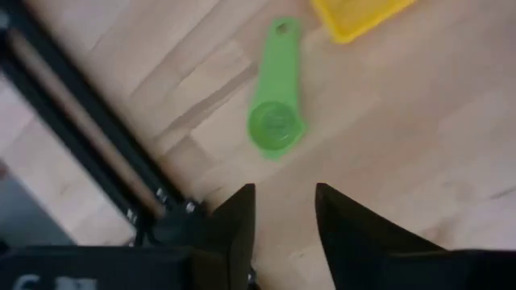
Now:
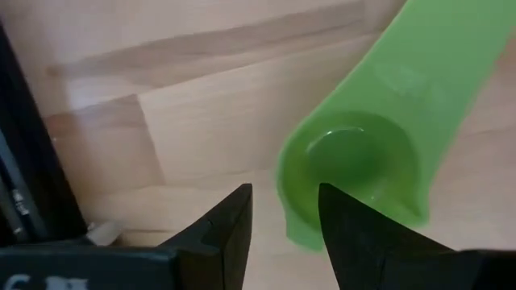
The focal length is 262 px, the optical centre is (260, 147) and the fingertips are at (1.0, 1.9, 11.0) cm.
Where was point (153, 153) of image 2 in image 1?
[204, 154]
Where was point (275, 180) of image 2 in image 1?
[252, 142]
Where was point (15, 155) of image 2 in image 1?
[152, 177]
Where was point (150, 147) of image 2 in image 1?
[201, 152]
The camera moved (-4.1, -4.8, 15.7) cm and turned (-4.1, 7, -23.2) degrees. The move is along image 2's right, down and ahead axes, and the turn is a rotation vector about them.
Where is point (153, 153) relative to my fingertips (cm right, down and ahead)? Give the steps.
In image 1: (204, 154)
Lens distortion: small
Corrected for the turn = (204, 154) rotated by (4.1, -7, 23.2) degrees = (176, 106)
Parallax in y = 106 - 153 = -47 px
Pixels from centre = 106 - 147 = -41 px
Depth = (focal length × move down - pixels from centre × move ahead) / parallax = (262 × (-4.8) - (-41) × 15.7) / (-47) = (-1257.6 - (-643.7)) / (-47) = -613.9 / (-47) = 13.1 cm
Right of the camera = (x - centre x) × depth / focal length = (153 - 260) × 13.1 / 262 = -5.4 cm
Down from the camera = (y - centre y) × depth / focal length = (153 - 147) × 13.1 / 262 = 0.3 cm
From the fingertips = (right, down, depth) - fingertips = (-5.4, 0.3, 13.1) - (1.0, 1.9, 11.0) = (-6.4, -1.6, 2.1) cm
Between the fingers? no
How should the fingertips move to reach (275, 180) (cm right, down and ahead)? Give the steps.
In image 1: (252, 142)
Lens distortion: small
Corrected for the turn = (252, 142) rotated by (4.1, -7, 23.2) degrees = (227, 114)
Parallax in y = 114 - 180 = -66 px
Pixels from centre = 114 - 147 = -33 px
Depth = (focal length × move down - pixels from centre × move ahead) / parallax = (262 × (-4.8) - (-33) × 15.7) / (-66) = (-1257.6 - (-518.1)) / (-66) = -739.5 / (-66) = 11.2 cm
Right of the camera = (x - centre x) × depth / focal length = (275 - 260) × 11.2 / 262 = 0.6 cm
Down from the camera = (y - centre y) × depth / focal length = (180 - 147) × 11.2 / 262 = 1.4 cm
From the fingertips = (right, down, depth) - fingertips = (0.6, 1.4, 11.2) - (1.0, 1.9, 11.0) = (-0.4, -0.5, 0.2) cm
Between the fingers? yes
